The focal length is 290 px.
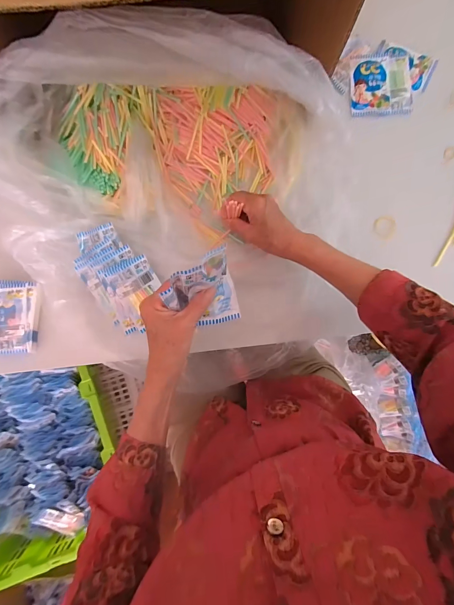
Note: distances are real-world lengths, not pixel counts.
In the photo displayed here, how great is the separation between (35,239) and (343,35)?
44.3 cm

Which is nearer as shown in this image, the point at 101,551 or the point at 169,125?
the point at 101,551

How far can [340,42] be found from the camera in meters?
0.33

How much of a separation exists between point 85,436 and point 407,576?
0.59m

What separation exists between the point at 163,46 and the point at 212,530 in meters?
0.49

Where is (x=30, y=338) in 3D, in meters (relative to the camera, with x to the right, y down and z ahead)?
(-0.290, 0.052, 0.431)

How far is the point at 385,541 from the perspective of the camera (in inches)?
8.37

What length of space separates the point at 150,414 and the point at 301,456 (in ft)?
0.56

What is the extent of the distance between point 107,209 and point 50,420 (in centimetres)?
47.7

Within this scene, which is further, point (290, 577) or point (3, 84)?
point (3, 84)

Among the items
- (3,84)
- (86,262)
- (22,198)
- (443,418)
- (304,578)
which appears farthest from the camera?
(86,262)

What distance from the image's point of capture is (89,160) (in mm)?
428

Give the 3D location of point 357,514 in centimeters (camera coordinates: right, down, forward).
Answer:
(10.6, 17.2, 23.7)

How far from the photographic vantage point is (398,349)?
14.30 inches

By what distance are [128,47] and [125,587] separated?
1.769 feet

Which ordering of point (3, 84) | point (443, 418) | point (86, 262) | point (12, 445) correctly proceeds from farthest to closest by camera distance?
point (12, 445) → point (86, 262) → point (3, 84) → point (443, 418)

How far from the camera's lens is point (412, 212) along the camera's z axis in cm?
51.8

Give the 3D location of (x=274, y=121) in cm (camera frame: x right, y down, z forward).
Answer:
(7.5, -28.3, 45.7)

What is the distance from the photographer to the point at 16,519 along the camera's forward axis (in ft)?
2.11

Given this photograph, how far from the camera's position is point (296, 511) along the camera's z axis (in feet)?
0.85

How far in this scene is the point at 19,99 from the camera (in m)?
0.36

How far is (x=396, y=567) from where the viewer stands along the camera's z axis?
0.20 metres

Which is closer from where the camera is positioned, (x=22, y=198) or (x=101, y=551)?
(x=101, y=551)
